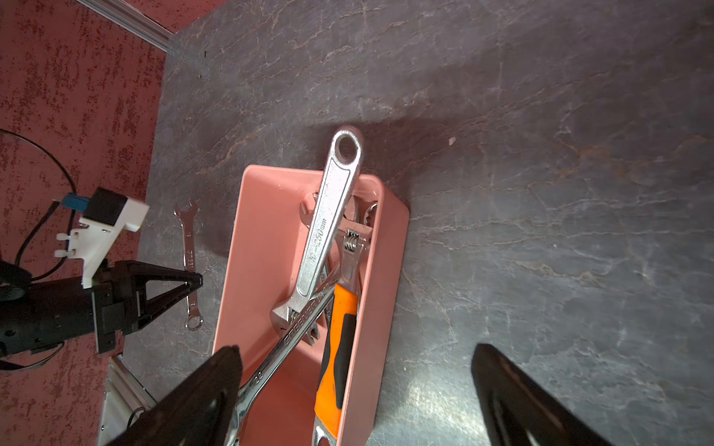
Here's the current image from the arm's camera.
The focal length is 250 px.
Q: How far to the side of the end effector does the large adjustable wrench at <340, 174> lie?
A: left: 0.4 in
Q: Report the distance the large adjustable wrench at <340, 174> lies ahead of the fingertips along the gripper's heading.
A: 4.4 in
